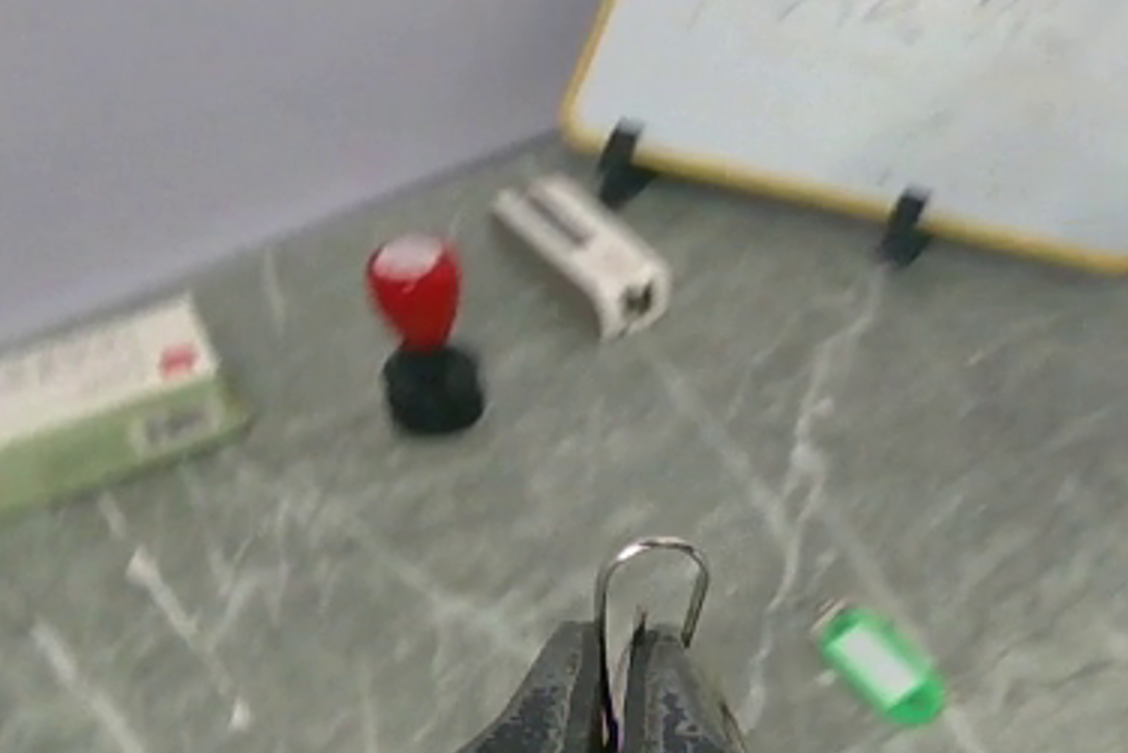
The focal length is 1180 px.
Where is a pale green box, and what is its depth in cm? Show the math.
Pixel: (55, 421)
Opposite edges: (47, 344), (93, 487)
Apparent span = √((93 - 47)² + (487 - 344)²) = 150 px
Physical span ≈ 6.0 cm
Distance from the camera = focal length × physical span / apparent span = 1180 × 6.0 / 150 = 47.2 cm
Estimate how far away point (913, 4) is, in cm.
57.7
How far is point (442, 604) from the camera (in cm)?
41.8
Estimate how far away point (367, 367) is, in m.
0.51
